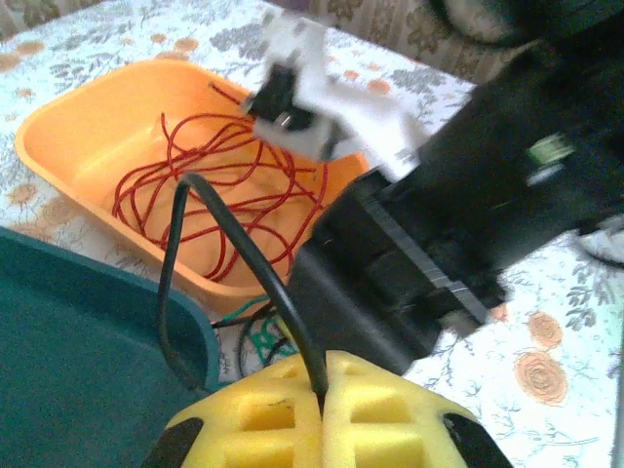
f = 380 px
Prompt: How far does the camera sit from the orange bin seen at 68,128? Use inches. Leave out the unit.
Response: 11.9

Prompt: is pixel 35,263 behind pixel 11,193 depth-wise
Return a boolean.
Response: false

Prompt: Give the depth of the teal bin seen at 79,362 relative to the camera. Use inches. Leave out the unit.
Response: 9.4

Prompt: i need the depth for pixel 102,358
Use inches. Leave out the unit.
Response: 9.5

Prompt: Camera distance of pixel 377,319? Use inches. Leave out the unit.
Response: 5.3

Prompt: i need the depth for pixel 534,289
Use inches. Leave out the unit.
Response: 12.4

